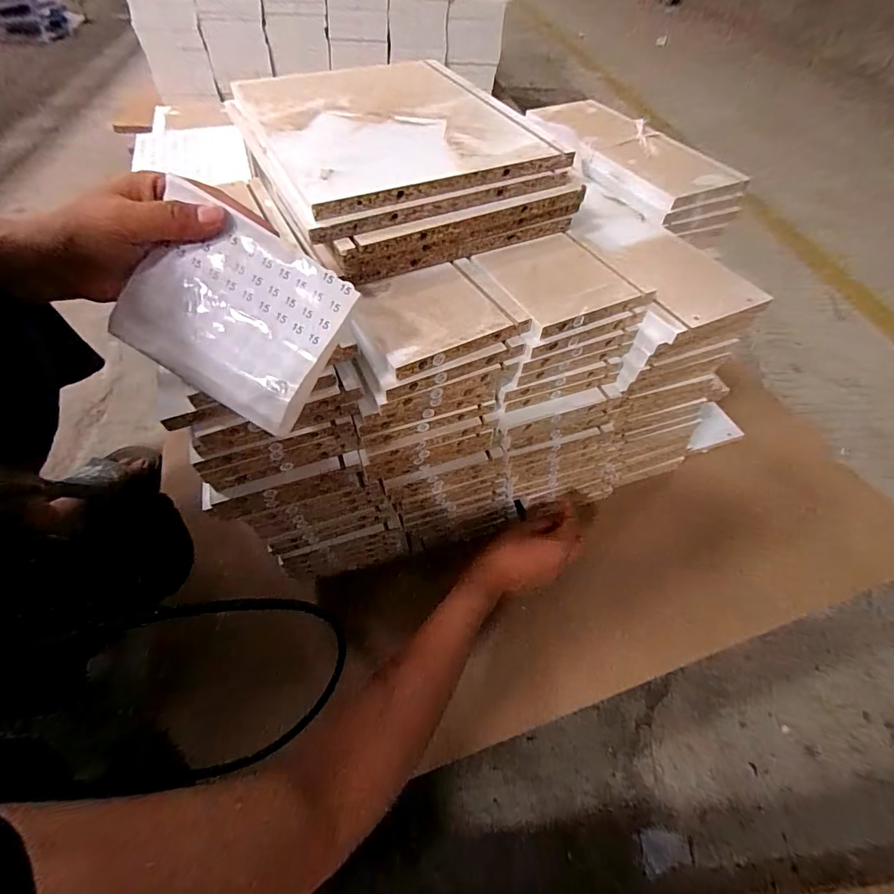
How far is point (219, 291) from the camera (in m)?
0.26
